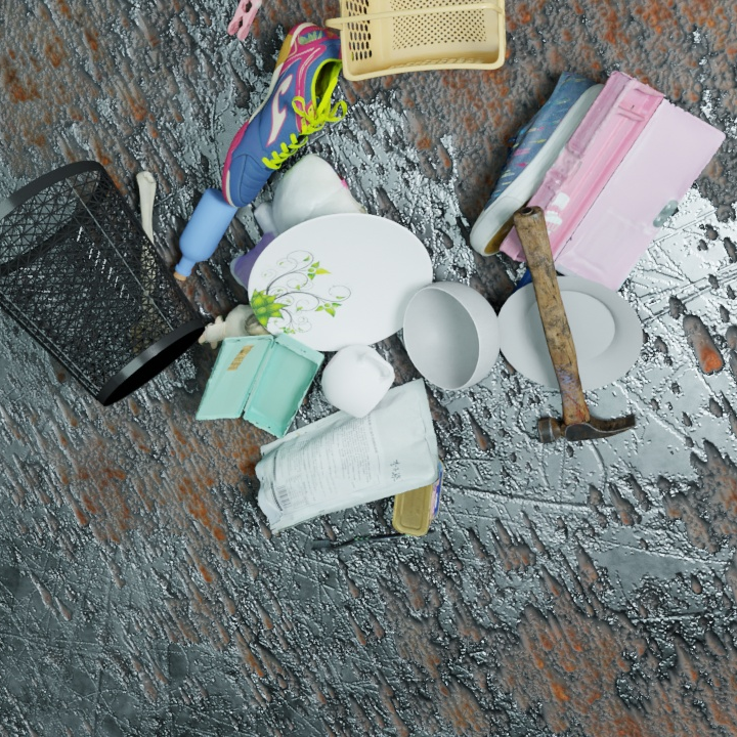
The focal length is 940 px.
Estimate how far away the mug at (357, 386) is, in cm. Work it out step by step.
Edge pixels: (376, 351), (331, 405)
Real size ≈ 9.0 cm
Apparent size = √((376 - 331)² + (405 - 351)²) = 70 px
Distance from the camera = focal length · real size / apparent size = 940 · 9.0 / 70 = 120.9 cm
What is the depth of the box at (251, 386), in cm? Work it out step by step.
Edge pixels: (285, 334), (253, 425)
Real size ≈ 12.7 cm
Apparent size = √((285 - 253)² + (425 - 334)²) = 96 px
Distance from the camera = focal length · real size / apparent size = 940 · 12.7 / 96 = 124.4 cm
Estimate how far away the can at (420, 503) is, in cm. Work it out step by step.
Edge pixels: (439, 461), (426, 534)
Real size ≈ 10.0 cm
Apparent size = √((439 - 426)² + (534 - 461)²) = 74 px
Distance from the camera = focal length · real size / apparent size = 940 · 10.0 / 74 = 127.0 cm
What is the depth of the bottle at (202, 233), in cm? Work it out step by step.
Edge pixels: (222, 196), (177, 278)
Real size ≈ 12.5 cm
Apparent size = √((222 - 177)² + (278 - 196)²) = 94 px
Distance from the camera = focal length · real size / apparent size = 940 · 12.5 / 94 = 125.0 cm
